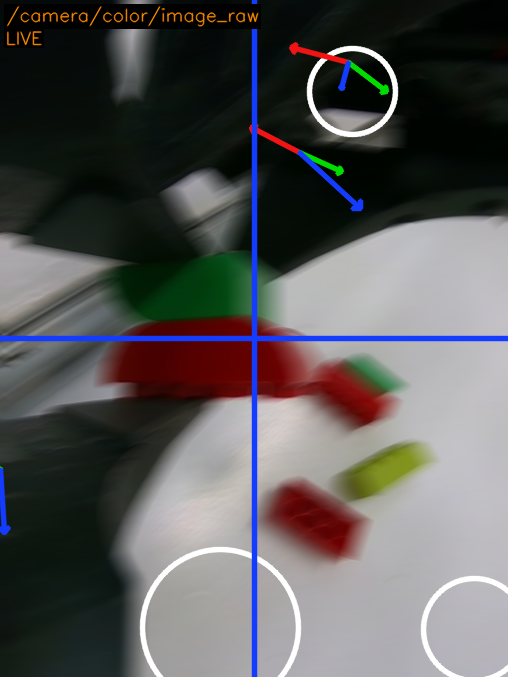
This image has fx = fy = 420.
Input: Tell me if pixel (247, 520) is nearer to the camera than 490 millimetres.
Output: yes
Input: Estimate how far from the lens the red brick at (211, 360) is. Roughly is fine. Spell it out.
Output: one hundred twenty-one millimetres
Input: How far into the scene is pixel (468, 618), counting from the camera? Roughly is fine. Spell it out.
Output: three hundred twenty-five millimetres
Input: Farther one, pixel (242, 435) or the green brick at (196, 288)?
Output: pixel (242, 435)
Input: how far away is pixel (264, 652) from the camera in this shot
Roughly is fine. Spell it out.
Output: two hundred seventy-two millimetres
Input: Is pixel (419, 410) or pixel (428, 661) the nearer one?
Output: pixel (428, 661)
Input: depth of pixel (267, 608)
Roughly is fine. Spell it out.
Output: two hundred eighty-four millimetres
